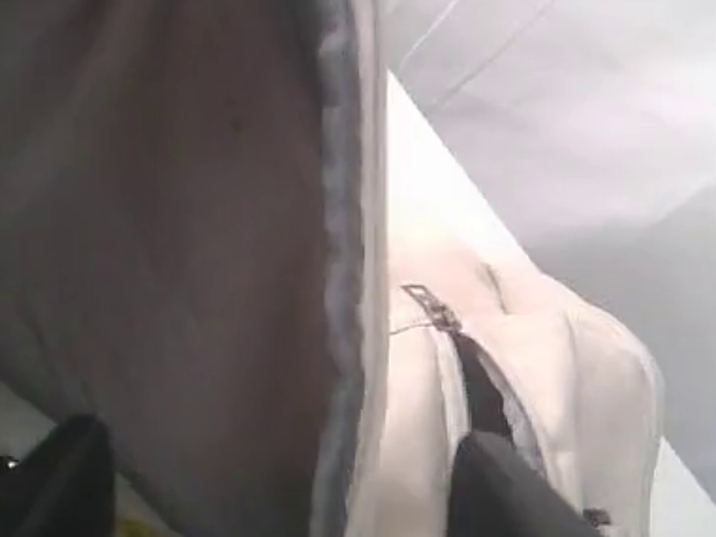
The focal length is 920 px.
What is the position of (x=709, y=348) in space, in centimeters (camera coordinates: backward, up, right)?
(-68.6, -5.7, 24.9)

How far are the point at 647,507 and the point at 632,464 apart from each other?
0.021m

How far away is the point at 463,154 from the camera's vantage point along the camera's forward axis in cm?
75.3

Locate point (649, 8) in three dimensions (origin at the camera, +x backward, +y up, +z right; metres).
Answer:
(-0.624, 0.171, 0.190)

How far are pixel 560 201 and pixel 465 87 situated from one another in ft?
0.382

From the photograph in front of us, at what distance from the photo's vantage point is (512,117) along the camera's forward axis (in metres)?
0.715

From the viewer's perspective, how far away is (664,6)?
617 mm

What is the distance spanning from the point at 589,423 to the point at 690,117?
0.340 metres

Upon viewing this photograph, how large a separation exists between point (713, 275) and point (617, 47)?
0.169 metres

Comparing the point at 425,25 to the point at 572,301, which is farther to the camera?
the point at 425,25

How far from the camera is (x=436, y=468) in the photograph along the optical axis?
300 millimetres

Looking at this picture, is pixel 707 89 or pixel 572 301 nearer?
pixel 572 301

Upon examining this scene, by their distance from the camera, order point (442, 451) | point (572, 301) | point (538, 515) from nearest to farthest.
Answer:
point (538, 515) < point (442, 451) < point (572, 301)

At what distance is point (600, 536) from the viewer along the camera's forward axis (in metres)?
0.093

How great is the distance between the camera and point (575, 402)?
0.356 m

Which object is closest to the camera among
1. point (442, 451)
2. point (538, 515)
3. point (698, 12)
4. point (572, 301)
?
point (538, 515)

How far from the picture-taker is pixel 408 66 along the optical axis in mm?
760

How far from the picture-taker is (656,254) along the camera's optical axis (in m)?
0.679

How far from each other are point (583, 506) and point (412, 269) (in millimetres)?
114

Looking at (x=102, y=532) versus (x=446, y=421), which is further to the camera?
(x=446, y=421)

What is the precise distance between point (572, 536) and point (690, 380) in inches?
25.73

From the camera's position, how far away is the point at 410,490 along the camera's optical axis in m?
0.294

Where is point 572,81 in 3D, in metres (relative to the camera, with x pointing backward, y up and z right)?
(-0.676, 0.134, 0.152)
